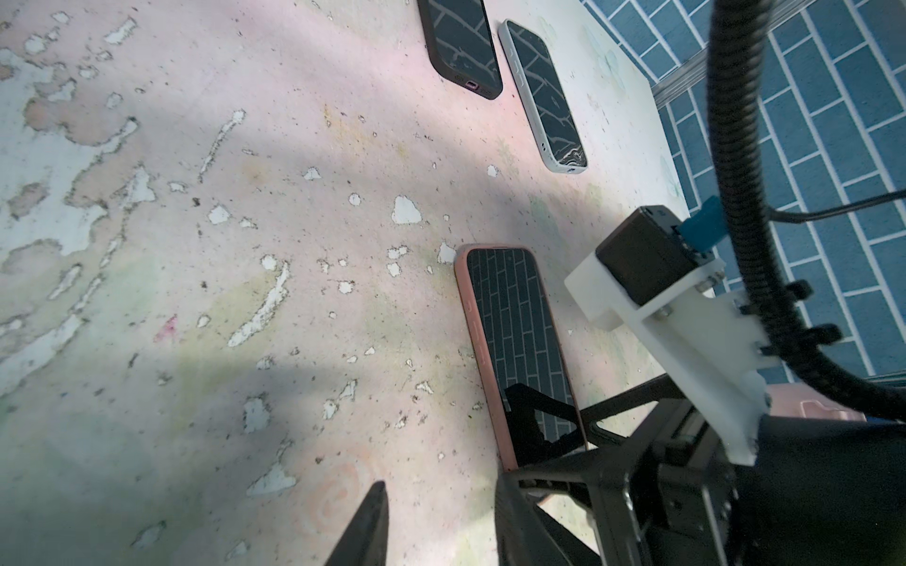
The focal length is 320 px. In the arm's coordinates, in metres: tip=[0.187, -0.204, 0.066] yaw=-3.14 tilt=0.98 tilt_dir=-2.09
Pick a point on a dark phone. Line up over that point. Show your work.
Dark phone: pixel (511, 325)
Going straight down, the gripper lands at: (357, 473)
Offset right in the image ≈ 0.092 m
Offset up in the image ≈ 0.075 m
Image right, in the arm's axes = (cos(yaw), sin(yaw)) = (cos(-3.14), sin(-3.14)) = (-1.000, -0.002)
Image up, in the arm's axes = (-sin(yaw), cos(yaw)) = (0.002, -1.000)
Move = offset right × image right + offset up × image up = 0.092 × (-1.000, -0.002) + 0.075 × (0.002, -1.000) = (-0.092, -0.075) m
New position = tip + move = (0.187, -0.204) + (-0.092, -0.075) = (0.095, -0.279) m
Length of the move = √((-0.092)² + (-0.075)²) = 0.119 m
Lined up before moving (within 0.02 m)? 0.119 ≥ 0.02, so no
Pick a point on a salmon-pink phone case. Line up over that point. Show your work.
Salmon-pink phone case: pixel (464, 278)
Going straight down, the gripper lands at: (357, 473)
Offset right in the image ≈ 0.056 m
Offset up in the image ≈ 0.098 m
Image right, in the arm's axes = (cos(yaw), sin(yaw)) = (cos(-3.14), sin(-3.14)) = (-1.000, -0.002)
Image up, in the arm's axes = (-sin(yaw), cos(yaw)) = (0.002, -1.000)
Move = offset right × image right + offset up × image up = 0.056 × (-1.000, -0.002) + 0.098 × (0.002, -1.000) = (-0.056, -0.098) m
New position = tip + move = (0.187, -0.204) + (-0.056, -0.098) = (0.131, -0.302) m
Length of the move = √((-0.056)² + (-0.098)²) = 0.113 m
Lined up before moving (within 0.02 m)? 0.113 ≥ 0.02, so no
